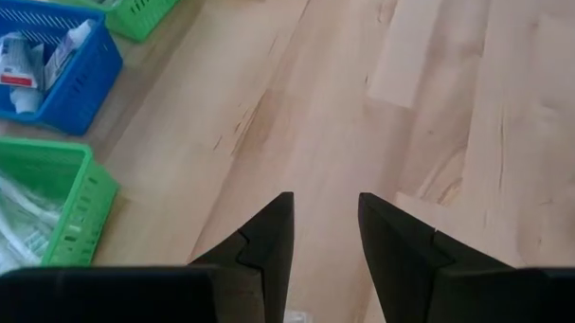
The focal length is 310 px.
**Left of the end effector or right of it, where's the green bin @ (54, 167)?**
left

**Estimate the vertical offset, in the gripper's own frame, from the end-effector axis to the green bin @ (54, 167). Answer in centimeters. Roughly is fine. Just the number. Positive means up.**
-3

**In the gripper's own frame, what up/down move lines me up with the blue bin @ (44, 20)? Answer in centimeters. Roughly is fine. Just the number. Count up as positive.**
8

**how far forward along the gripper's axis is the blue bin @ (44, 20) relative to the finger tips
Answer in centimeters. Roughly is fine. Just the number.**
22

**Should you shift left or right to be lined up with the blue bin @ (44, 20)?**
left

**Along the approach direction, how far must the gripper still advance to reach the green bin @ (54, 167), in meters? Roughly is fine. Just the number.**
0.12

